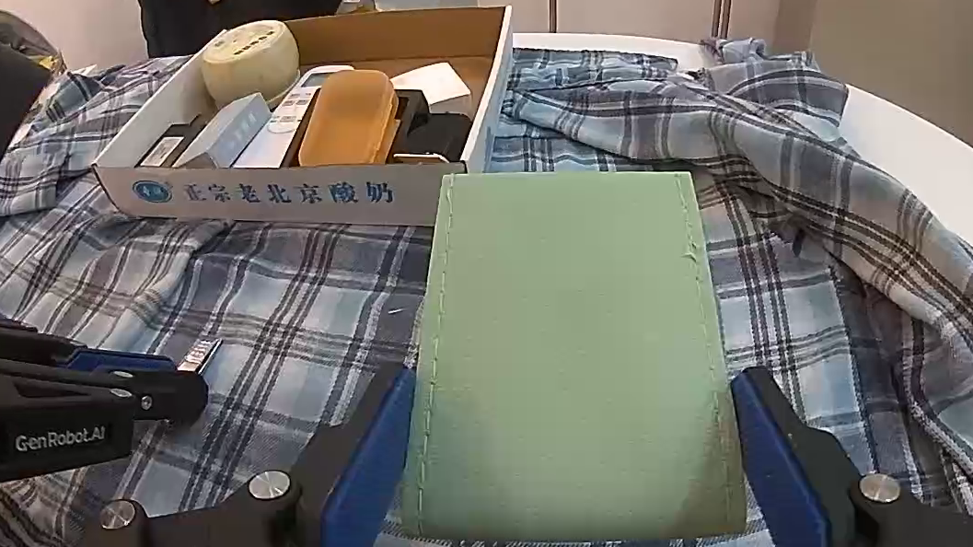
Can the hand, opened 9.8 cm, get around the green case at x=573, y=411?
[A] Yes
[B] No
[A] Yes
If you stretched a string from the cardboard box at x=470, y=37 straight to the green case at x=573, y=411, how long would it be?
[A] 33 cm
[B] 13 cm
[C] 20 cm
[A] 33 cm
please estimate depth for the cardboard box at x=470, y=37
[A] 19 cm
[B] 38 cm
[B] 38 cm
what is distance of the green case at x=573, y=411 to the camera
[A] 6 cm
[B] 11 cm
[B] 11 cm
